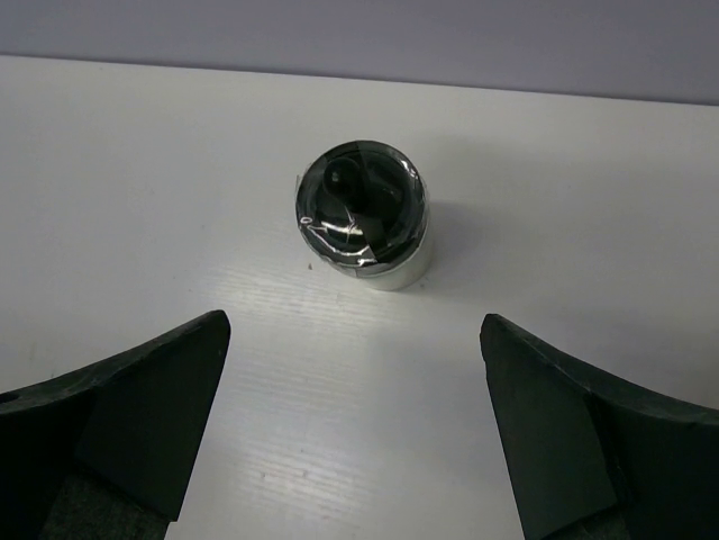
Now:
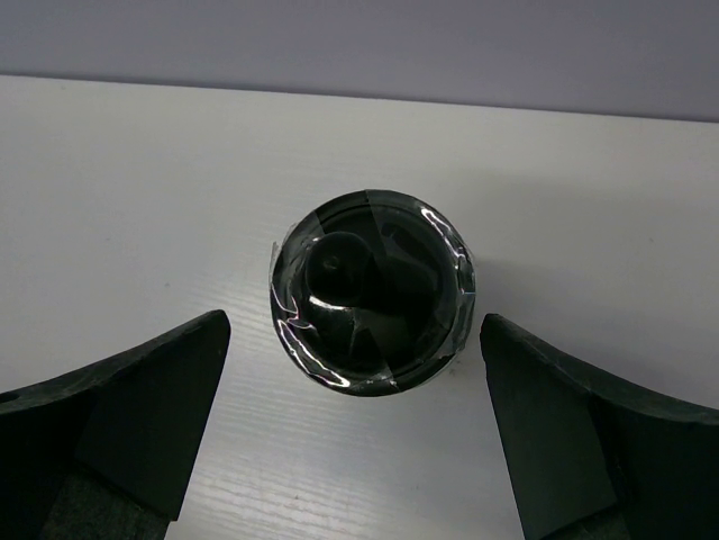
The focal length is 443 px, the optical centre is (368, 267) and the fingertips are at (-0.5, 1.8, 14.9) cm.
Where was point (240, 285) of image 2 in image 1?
[246, 257]
